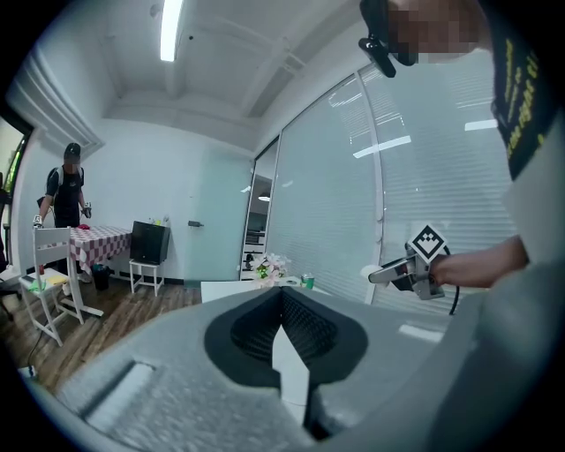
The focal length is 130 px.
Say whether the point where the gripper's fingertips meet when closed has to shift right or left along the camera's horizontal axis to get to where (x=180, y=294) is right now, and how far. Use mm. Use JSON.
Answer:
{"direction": "left", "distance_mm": 1479}

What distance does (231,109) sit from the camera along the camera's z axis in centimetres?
220.8

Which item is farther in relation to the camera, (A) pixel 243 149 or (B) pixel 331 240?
(A) pixel 243 149

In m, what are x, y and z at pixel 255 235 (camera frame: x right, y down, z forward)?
(-0.496, 0.231, 2.419)

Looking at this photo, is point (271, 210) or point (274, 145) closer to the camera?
point (271, 210)

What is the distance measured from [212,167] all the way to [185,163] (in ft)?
1.472

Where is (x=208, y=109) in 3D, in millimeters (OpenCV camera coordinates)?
(-1454, -2237, 1951)

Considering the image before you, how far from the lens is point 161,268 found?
160.5cm

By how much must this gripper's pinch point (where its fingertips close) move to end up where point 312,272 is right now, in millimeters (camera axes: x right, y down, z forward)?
(194, 285, 752)

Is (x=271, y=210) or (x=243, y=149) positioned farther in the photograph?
(x=243, y=149)

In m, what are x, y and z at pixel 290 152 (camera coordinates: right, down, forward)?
(0.082, -0.760, 1.330)

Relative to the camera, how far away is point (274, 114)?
6.477ft

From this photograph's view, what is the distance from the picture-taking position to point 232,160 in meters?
2.226

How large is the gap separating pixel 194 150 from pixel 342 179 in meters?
2.375

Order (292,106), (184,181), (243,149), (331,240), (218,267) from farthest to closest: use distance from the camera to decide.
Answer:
(243,149), (218,267), (184,181), (292,106), (331,240)

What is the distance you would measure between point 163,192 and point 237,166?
1.338 metres

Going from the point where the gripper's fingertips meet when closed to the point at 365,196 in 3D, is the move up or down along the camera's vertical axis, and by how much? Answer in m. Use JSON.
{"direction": "up", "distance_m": 0.191}

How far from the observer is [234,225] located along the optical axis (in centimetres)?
225.2

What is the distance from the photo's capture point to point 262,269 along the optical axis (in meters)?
0.569

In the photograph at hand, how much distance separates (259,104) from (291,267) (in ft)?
10.637

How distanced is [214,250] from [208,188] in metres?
1.039

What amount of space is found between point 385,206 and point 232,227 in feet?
7.144

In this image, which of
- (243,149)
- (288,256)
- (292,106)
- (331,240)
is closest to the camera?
(331,240)

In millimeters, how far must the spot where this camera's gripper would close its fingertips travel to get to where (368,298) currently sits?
644

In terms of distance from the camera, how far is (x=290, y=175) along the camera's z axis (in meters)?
1.249

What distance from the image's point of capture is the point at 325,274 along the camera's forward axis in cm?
77.0

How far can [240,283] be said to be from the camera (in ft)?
2.201
